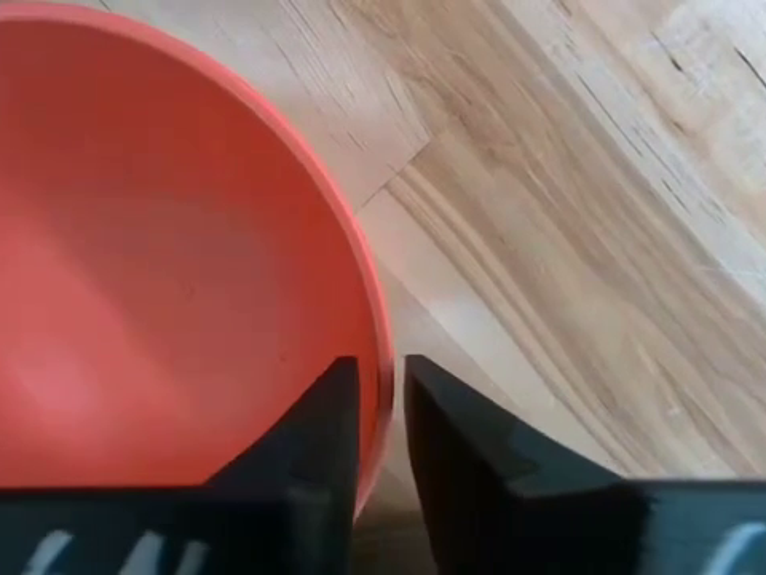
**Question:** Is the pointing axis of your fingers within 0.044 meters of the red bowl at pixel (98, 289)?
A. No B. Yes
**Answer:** A

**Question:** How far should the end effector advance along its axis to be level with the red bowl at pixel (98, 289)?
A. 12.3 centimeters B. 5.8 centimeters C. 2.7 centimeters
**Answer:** B

